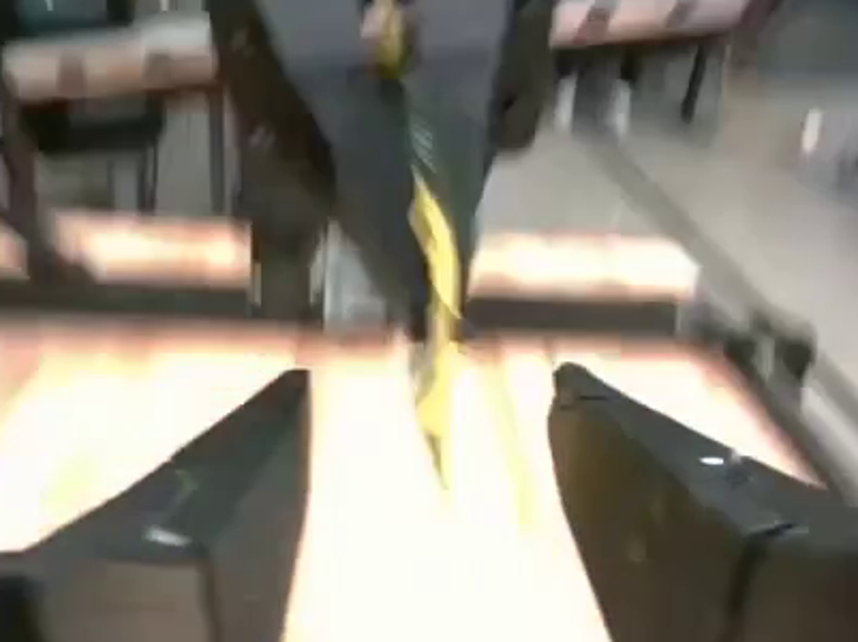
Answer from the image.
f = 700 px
State the up/down offset of the sachet located at (x=437, y=268) from the gripper's pointing line in the gripper's own frame. Answer in inches.
=> Offset is 0.8 inches up.
